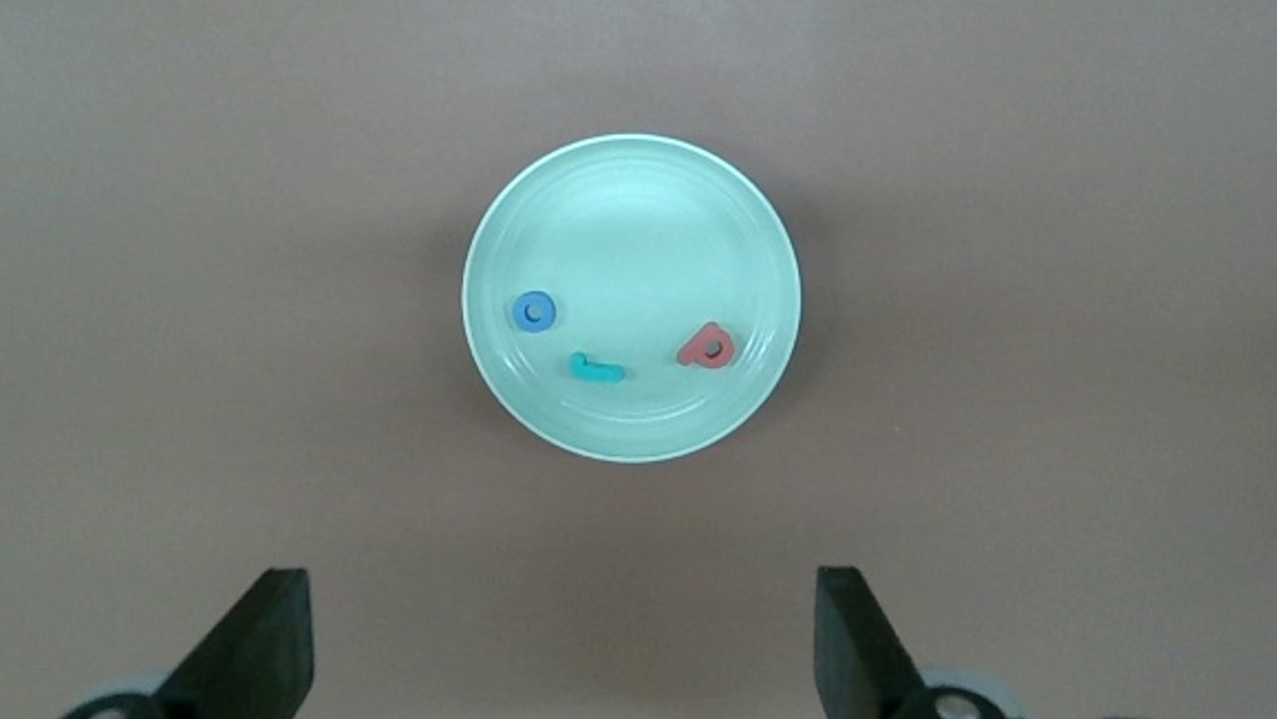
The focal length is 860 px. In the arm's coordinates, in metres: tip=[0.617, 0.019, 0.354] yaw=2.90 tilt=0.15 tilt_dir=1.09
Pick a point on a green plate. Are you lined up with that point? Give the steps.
Green plate: at (649, 243)
Where the gripper would land: (623, 230)
Error right in the picture: about 0.015 m
Error up in the picture: about -0.009 m
Picture right, in the arm's axes = (cos(yaw), sin(yaw)) = (cos(2.90), sin(2.90)) = (-0.971, 0.239)
Picture up, in the arm's axes = (-sin(yaw), cos(yaw)) = (-0.239, -0.971)
Move = error right * picture right + error up * picture up = 0.015 * (-0.971, 0.239) + (-0.009) * (-0.239, -0.971) = (-0.012, 0.012) m
New position = tip + move = (0.617, 0.019) + (-0.012, 0.012) = (0.605, 0.031) m
Length of the move = sqrt((-0.012)^2 + 0.012^2) = 0.017 m
Lined up (within 0.02 m)? 0.017 < 0.02, so yes
